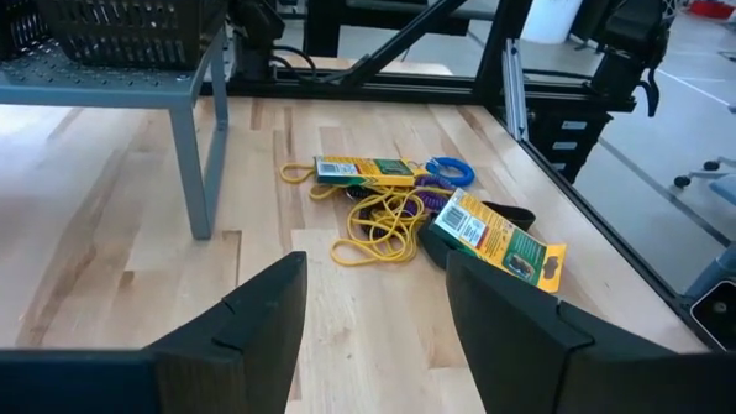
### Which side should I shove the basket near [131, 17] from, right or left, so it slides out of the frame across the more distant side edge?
Left.

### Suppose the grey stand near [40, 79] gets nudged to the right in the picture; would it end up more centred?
Yes.

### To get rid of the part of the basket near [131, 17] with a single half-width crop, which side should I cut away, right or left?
Left.

